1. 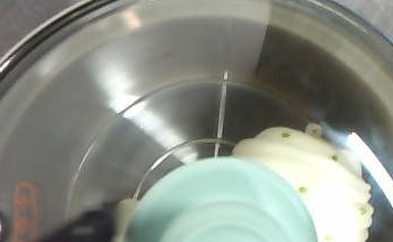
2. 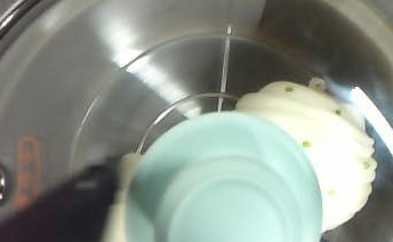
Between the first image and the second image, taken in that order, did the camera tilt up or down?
down
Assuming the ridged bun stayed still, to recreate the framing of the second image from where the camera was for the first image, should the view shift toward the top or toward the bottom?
toward the bottom
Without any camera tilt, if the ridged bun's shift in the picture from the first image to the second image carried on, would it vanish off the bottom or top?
top
